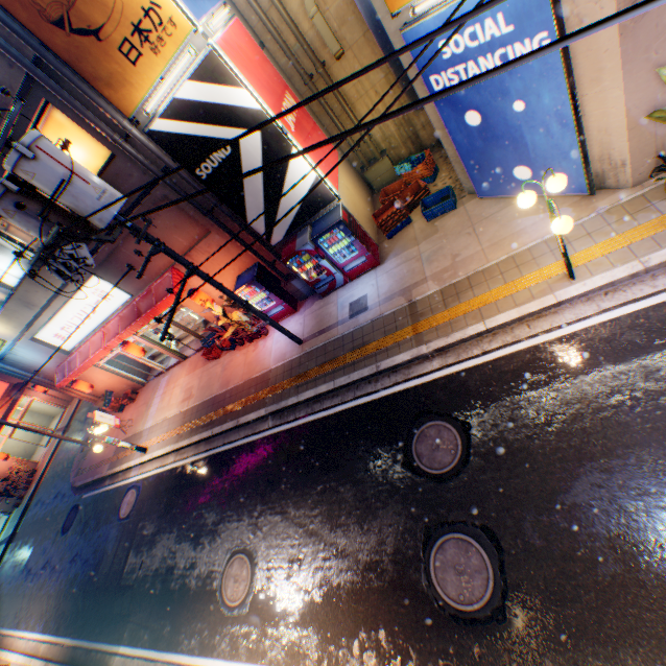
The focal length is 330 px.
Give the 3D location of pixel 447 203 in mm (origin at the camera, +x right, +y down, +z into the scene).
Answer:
(3257, -3701, 9506)

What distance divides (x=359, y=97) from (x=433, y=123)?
3.98m

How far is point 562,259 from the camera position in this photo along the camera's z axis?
6861mm

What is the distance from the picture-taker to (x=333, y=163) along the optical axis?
34.2 ft

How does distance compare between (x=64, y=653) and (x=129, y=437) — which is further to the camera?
(x=129, y=437)

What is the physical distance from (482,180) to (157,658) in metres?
14.9

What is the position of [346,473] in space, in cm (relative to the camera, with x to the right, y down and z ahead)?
(31, 330, 785)

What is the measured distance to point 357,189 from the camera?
1173 cm

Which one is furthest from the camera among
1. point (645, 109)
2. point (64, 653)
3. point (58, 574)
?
point (58, 574)

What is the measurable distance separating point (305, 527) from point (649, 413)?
274 inches

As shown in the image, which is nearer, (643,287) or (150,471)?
(643,287)

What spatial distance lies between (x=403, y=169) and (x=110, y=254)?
33.9 feet

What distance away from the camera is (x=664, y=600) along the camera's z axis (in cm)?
410

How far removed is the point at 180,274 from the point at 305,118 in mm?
6551

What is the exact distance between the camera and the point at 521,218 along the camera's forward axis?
315 inches

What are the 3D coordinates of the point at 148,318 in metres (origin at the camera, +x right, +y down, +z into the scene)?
(-6.84, -0.53, 12.42)

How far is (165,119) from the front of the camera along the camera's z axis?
7.91m

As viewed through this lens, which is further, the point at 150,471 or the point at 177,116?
the point at 150,471

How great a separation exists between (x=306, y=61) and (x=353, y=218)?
16.1 ft

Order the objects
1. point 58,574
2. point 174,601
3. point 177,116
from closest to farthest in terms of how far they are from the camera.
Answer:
point 177,116 → point 174,601 → point 58,574

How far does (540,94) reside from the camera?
5.93 meters

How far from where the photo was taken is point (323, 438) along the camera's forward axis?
8805 mm

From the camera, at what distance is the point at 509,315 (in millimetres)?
6979
